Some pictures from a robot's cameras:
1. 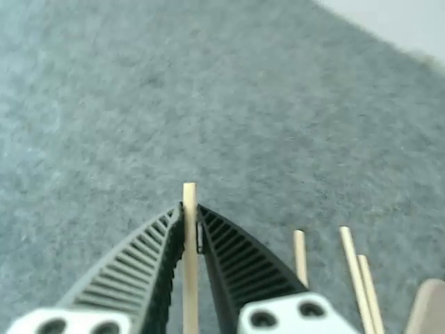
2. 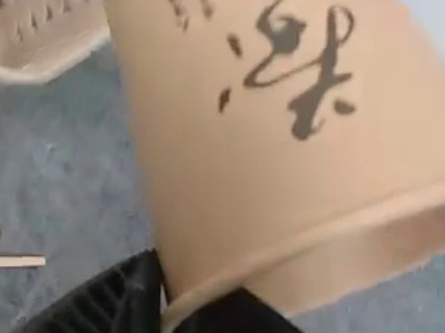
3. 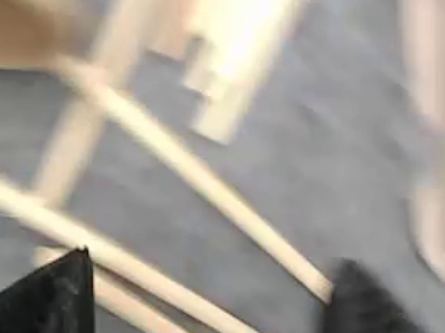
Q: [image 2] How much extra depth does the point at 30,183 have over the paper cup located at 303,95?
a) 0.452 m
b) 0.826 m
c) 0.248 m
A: c)
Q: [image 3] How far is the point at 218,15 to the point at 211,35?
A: 0.006 m
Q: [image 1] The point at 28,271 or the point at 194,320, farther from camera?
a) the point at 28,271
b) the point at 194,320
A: a)
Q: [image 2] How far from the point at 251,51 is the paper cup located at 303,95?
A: 0.013 m
